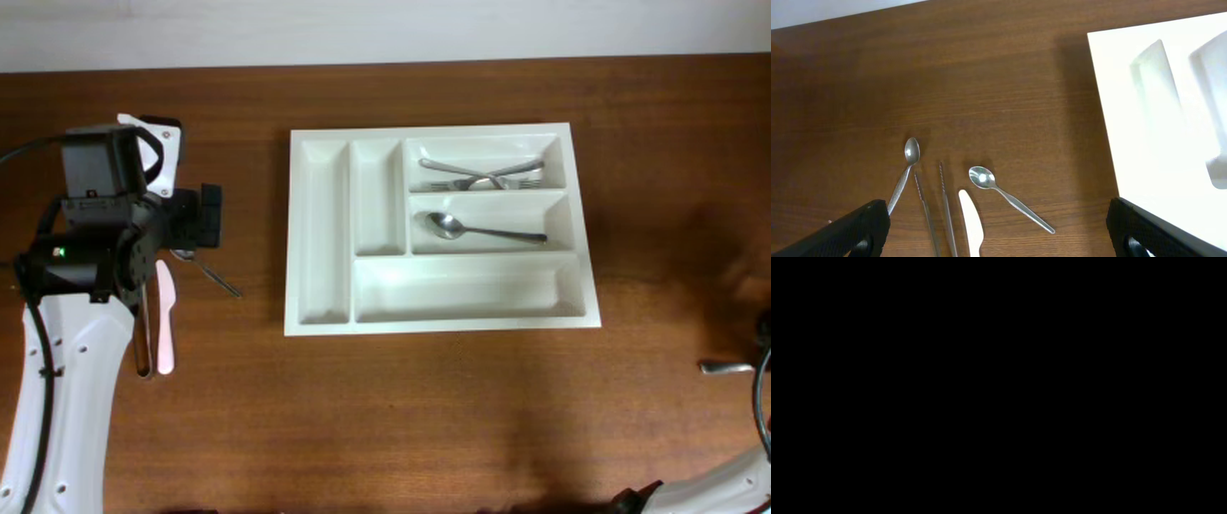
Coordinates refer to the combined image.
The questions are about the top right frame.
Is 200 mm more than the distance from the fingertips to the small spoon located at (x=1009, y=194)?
nope
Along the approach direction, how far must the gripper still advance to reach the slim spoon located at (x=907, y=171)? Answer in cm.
22.2 cm
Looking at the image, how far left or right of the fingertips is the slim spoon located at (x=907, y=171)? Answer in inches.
5.7 in to the left
